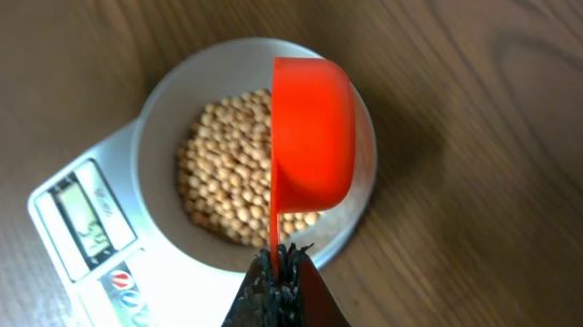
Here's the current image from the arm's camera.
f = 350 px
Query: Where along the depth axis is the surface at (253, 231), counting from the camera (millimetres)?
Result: From the viewpoint of this photo, the surface at (253, 231) is 195 millimetres away.
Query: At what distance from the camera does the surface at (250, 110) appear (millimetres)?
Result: Relative to the camera, the surface at (250, 110) sits at a depth of 210 millimetres.
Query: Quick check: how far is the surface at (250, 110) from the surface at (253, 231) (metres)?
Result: The distance separating the surface at (250, 110) and the surface at (253, 231) is roughly 0.072 metres.
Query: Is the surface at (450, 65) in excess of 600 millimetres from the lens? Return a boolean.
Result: False
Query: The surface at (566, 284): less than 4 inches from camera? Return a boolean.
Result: False
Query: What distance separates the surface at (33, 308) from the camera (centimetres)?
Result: The range from the camera to the surface at (33, 308) is 23.5 centimetres.
